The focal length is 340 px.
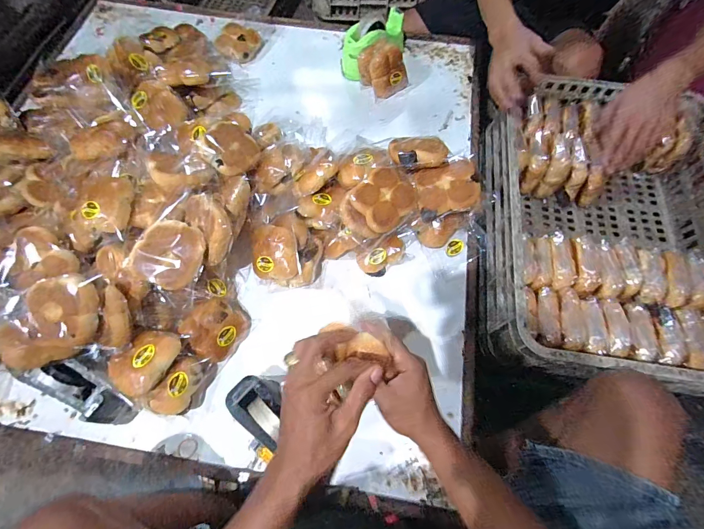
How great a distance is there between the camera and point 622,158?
0.642 meters

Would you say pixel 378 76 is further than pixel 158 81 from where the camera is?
Yes

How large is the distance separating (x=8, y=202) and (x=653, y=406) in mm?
1170

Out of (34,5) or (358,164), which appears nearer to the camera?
(358,164)

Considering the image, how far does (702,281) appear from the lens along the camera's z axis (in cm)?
58.0

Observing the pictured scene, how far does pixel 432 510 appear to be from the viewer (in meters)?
0.575

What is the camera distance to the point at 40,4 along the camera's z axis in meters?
0.906

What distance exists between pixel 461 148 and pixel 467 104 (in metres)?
0.150

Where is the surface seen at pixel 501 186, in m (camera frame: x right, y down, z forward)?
(0.296, -0.154, 0.690)

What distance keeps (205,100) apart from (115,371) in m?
0.642

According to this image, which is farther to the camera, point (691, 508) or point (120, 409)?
point (691, 508)

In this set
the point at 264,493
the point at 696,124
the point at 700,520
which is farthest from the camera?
the point at 700,520

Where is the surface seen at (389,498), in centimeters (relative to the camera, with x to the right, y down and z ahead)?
(6.5, 40.2, 58.9)

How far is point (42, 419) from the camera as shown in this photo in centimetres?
61.9

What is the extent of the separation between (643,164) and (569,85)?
233 mm

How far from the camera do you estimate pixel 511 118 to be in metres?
0.668

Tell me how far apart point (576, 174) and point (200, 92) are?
0.854m

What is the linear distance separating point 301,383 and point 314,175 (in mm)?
447

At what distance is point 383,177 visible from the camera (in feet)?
2.154

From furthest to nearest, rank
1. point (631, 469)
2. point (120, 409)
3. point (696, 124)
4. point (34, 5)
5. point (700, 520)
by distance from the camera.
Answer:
point (34, 5) → point (700, 520) → point (696, 124) → point (120, 409) → point (631, 469)

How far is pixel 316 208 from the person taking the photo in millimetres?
697

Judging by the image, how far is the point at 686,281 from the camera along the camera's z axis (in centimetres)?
58.3

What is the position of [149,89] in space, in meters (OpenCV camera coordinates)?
(-0.436, -0.375, 0.736)
